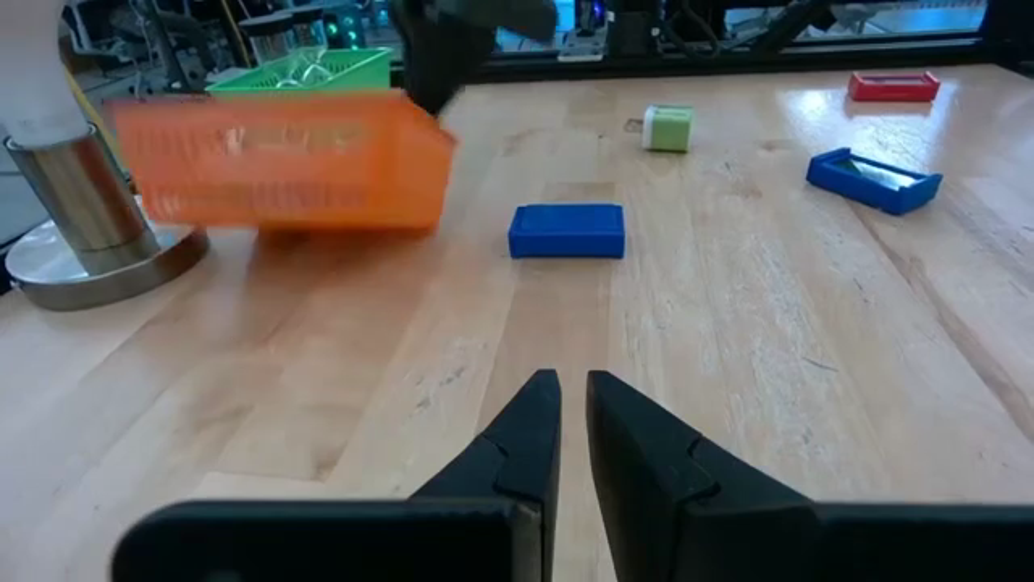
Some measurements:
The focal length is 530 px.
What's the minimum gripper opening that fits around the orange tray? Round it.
6 centimeters
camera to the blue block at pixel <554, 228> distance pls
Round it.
28 centimeters
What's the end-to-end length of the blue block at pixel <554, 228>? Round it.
6 centimeters
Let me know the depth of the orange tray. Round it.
25 centimeters
